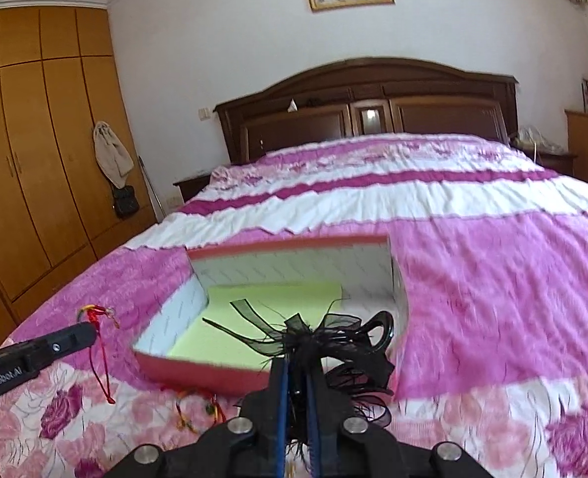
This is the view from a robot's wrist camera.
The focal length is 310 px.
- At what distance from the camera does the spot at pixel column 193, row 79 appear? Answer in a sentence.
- The distance between the lens and the spot at pixel column 193, row 79 is 2.00 meters.
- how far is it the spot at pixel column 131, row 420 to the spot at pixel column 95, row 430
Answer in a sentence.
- distance from the spot at pixel column 131, row 420 to the spot at pixel column 95, row 430 is roughly 0.05 meters
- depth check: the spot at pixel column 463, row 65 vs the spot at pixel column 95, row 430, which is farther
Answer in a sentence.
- When the spot at pixel column 463, row 65 and the spot at pixel column 95, row 430 are compared by camera distance, the farther is the spot at pixel column 463, row 65.
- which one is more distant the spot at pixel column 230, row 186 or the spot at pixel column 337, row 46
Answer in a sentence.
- From the camera's viewpoint, the farther of the spot at pixel column 230, row 186 and the spot at pixel column 337, row 46 is the spot at pixel column 337, row 46.
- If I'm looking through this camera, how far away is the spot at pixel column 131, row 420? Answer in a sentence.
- The distance from the camera to the spot at pixel column 131, row 420 is 0.24 meters.
